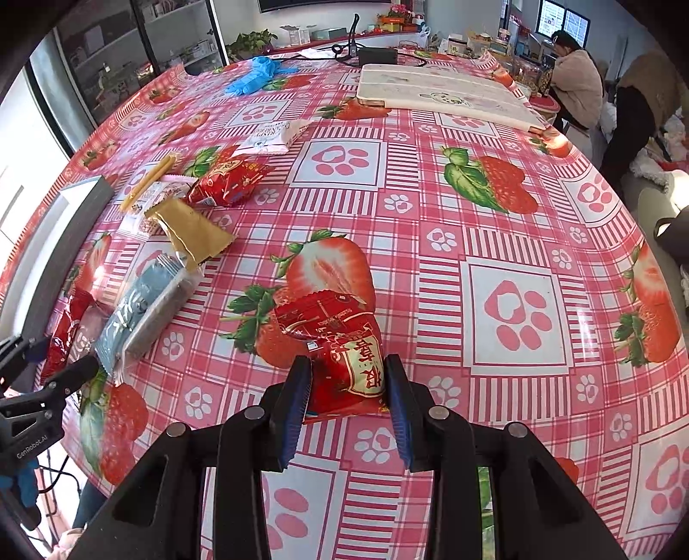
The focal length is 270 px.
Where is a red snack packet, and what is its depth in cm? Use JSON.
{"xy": [343, 333], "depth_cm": 11.0}
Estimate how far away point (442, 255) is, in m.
0.152
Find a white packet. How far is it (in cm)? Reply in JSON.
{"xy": [274, 138], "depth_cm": 18.8}
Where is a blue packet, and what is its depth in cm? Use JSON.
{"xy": [161, 271], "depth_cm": 15.0}
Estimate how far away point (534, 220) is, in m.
0.162
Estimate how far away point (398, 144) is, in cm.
20.6
